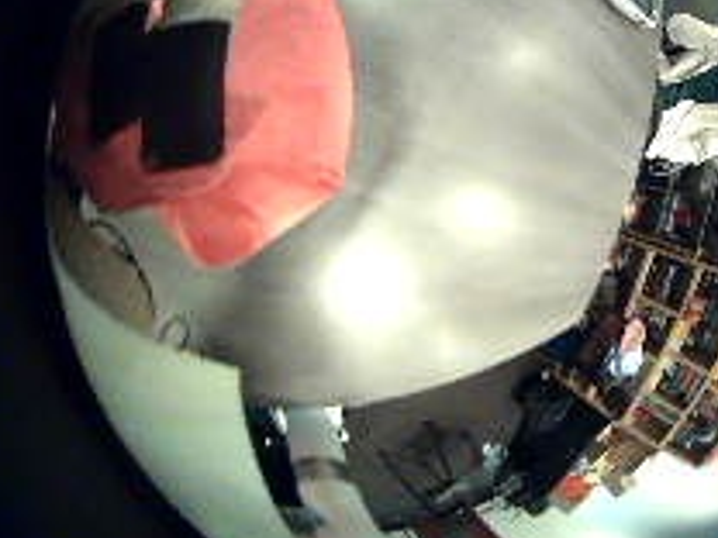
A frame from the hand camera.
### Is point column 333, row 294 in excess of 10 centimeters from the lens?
yes

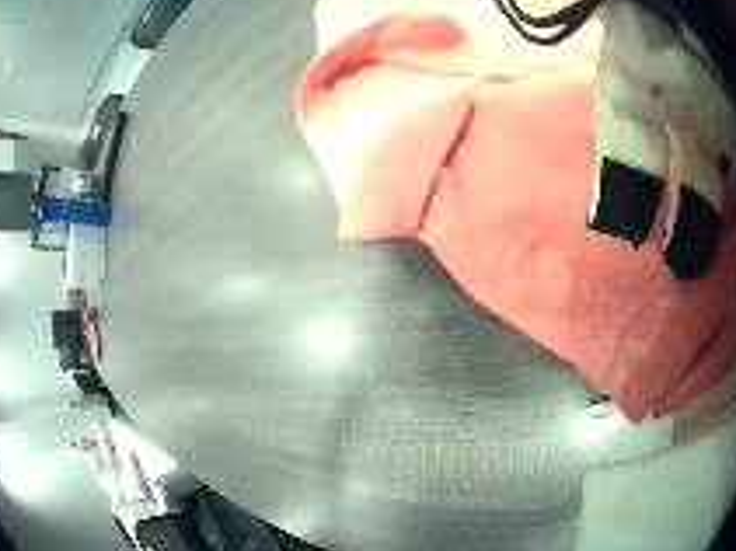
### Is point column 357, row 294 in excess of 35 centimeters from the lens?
no

